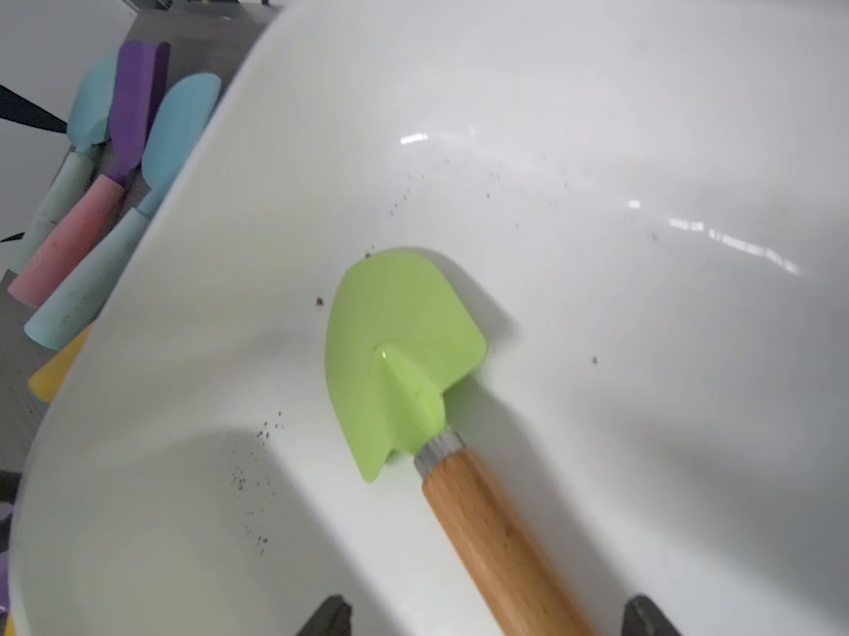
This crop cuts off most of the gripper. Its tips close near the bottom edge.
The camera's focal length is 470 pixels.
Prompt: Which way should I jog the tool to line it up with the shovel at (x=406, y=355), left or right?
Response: left

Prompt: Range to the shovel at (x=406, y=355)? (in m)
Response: 0.169 m

